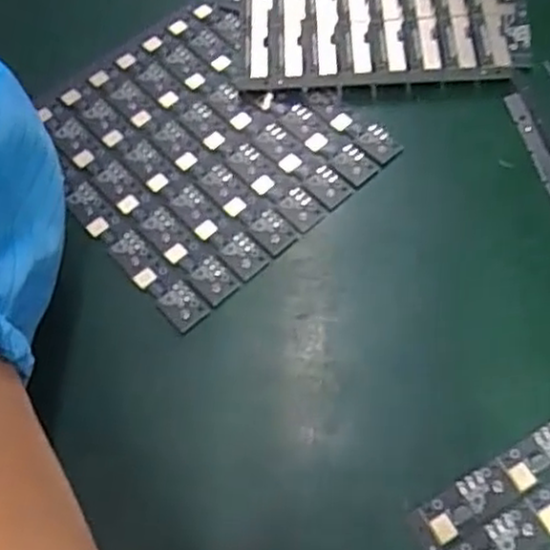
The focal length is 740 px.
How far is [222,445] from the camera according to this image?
0.21m

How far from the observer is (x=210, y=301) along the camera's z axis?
225 mm

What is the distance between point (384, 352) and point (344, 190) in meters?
0.06

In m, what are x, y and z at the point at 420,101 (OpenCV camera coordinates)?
(0.051, -0.061, 0.252)

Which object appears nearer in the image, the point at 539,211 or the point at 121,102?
the point at 539,211

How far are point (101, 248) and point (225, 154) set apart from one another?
0.170 ft

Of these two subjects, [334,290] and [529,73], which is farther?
[529,73]

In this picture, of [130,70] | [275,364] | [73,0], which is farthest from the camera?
[73,0]

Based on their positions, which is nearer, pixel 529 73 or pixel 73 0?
pixel 529 73

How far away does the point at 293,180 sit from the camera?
0.24 metres

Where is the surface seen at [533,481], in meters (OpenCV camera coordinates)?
(0.068, 0.054, 0.197)

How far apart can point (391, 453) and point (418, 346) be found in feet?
0.11

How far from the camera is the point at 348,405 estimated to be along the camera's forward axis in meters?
0.21

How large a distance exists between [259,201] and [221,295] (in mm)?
35

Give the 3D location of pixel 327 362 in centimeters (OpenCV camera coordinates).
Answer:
(1.5, 2.5, 21.6)

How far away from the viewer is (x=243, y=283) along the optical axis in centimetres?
22.7

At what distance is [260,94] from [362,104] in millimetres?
36

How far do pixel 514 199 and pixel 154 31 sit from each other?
0.15m

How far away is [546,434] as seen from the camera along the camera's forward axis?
0.20 metres

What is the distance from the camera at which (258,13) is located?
0.27 metres

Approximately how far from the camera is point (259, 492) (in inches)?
7.94

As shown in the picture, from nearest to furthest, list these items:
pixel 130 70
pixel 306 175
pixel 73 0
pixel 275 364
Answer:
pixel 275 364
pixel 306 175
pixel 130 70
pixel 73 0

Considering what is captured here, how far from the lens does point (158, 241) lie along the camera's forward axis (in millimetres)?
236
